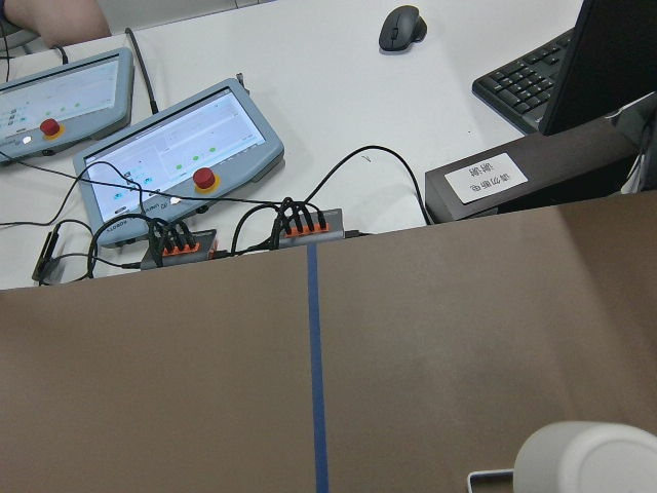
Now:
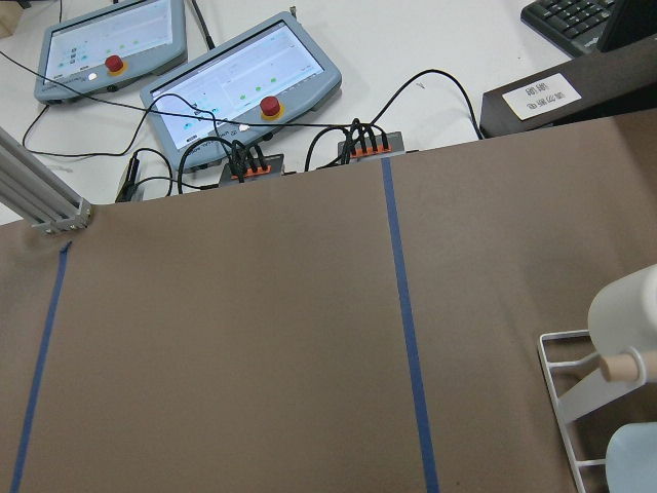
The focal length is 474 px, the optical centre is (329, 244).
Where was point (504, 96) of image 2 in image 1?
[447, 176]
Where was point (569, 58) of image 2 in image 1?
[520, 133]
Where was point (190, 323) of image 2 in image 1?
[73, 439]
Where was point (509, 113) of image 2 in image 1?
[451, 195]
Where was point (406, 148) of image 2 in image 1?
[344, 227]
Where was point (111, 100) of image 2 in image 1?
[42, 165]
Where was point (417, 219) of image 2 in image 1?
[340, 318]
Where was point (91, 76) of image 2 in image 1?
[26, 140]
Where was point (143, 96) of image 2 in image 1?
[76, 162]
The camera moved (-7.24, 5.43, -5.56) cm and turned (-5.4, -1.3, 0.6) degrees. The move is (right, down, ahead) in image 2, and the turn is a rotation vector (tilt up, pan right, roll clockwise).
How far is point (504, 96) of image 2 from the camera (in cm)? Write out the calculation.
In image 1: (447, 176)
Lens distortion: small
Corrected for the turn = (447, 176) rotated by (5.4, 1.3, -0.6) degrees = (460, 128)
Shift in x = 460 − 504 = -44 px
Pixels from centre = 460 − 329 = 131 px
Depth = (focal length × move right − pixels from centre × move ahead) ÷ shift = (474 × (-7.24) − 131 × (-5.56)) ÷ (-44) = (-3431.76 − (-728.36)) ÷ (-44) = -2703.4 ÷ (-44) = 61.4 cm
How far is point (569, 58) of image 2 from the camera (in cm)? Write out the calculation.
In image 1: (520, 133)
Lens distortion: small
Corrected for the turn = (520, 133) rotated by (5.4, 1.3, -0.6) degrees = (537, 81)
Shift in x = 537 − 569 = -32 px
Pixels from centre = 537 − 329 = 208 px
Depth = (focal length × move right − pixels from centre × move ahead) ÷ shift = (474 × (-7.24) − 208 × (-5.56)) ÷ (-32) = (-3431.76 − (-1156.48)) ÷ (-32) = -2275.28 ÷ (-32) = 71.1 cm
